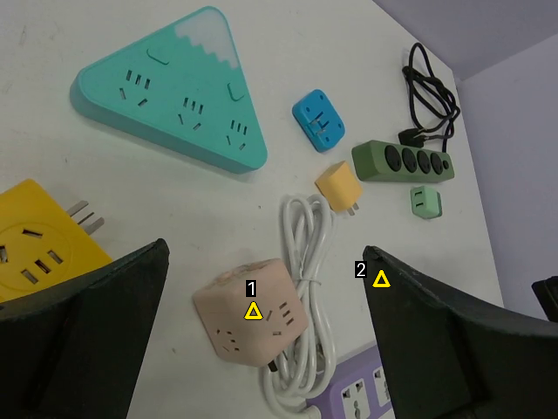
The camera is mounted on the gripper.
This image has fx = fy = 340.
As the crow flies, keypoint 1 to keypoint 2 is 12 centimeters.
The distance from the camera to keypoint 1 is 22 centimeters.
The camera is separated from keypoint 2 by 12 centimeters.
